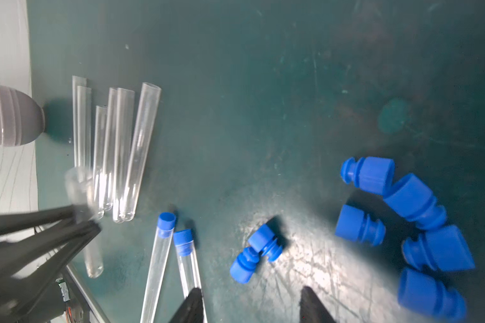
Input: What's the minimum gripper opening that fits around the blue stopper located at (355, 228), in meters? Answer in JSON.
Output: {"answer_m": 0.013}
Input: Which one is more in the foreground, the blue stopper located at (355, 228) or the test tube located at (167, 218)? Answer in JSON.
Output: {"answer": "blue stopper"}
